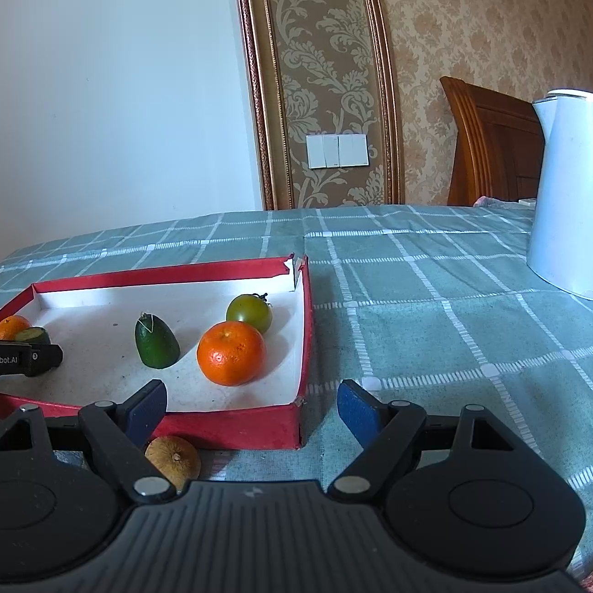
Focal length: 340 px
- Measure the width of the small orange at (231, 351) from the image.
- 0.044 m
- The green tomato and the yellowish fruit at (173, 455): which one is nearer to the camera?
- The yellowish fruit
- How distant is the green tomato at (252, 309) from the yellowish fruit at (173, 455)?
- 0.127 m
